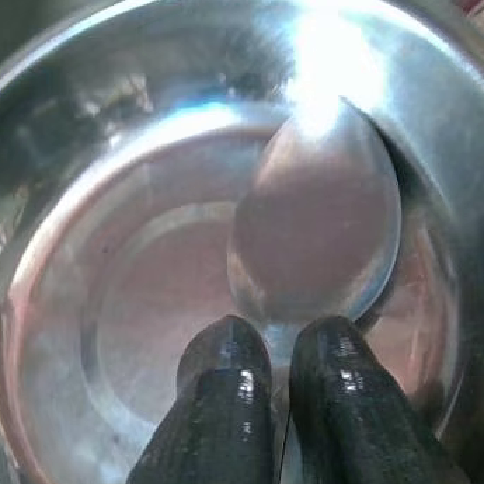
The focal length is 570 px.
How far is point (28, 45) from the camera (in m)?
0.149
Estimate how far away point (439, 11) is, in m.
0.113
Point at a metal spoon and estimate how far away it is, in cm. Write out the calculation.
Position in the image: (314, 242)
Edges: (229, 272), (395, 173)
Size in pixels = sqrt((395 - 229)^2 + (272 - 173)^2) = 193 px
Actual size ≈ 4.5 cm
Distance = focal length * actual size / size in pixels = 570 * 4.5 / 193 = 13.3 cm
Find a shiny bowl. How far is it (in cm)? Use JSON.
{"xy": [46, 267], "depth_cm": 16.5}
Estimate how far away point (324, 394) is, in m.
0.074
